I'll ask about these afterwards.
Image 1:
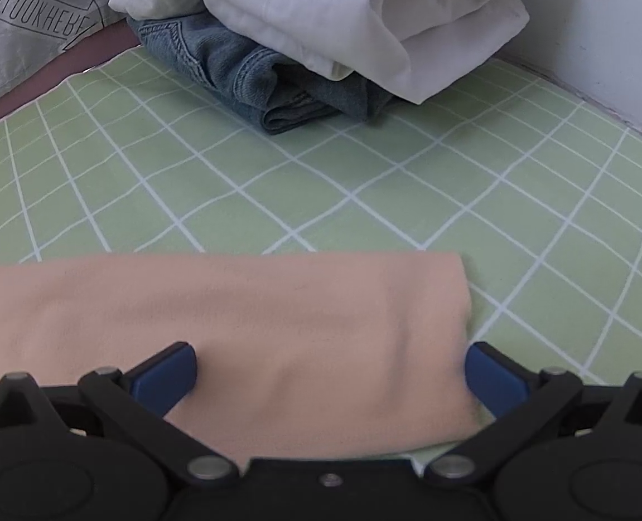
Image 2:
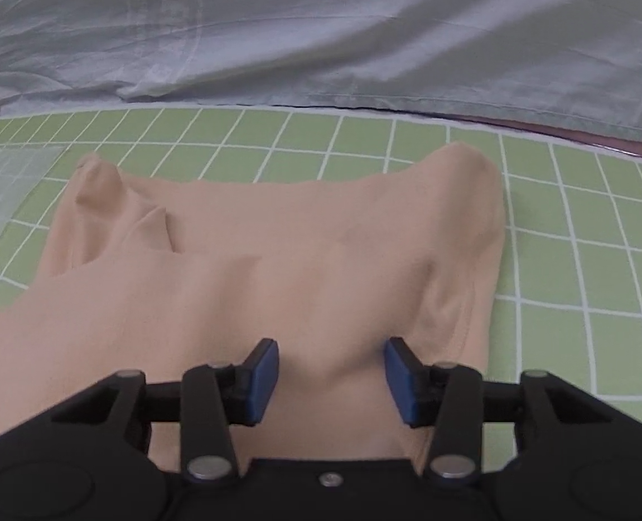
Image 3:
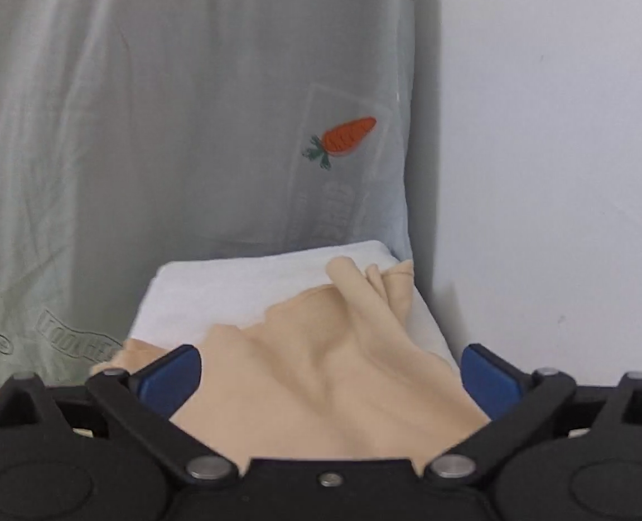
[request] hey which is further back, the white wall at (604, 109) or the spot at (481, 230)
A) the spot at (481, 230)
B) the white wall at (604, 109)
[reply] A
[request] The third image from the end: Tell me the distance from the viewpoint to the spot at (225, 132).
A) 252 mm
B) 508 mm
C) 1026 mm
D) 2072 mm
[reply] A
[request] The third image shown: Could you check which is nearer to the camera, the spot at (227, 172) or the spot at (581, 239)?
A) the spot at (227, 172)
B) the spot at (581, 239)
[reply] B
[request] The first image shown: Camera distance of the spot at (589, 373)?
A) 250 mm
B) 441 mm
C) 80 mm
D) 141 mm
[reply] D
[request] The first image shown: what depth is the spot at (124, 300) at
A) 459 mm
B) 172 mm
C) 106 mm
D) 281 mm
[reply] B
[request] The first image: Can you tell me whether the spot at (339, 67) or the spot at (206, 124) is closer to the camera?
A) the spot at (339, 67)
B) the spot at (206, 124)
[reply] A
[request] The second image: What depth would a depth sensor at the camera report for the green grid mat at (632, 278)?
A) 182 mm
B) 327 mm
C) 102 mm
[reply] A
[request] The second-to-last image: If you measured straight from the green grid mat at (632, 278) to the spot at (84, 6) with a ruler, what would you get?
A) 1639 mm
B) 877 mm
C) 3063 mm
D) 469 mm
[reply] D
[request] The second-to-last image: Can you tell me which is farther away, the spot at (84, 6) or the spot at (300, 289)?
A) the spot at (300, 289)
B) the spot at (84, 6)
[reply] B
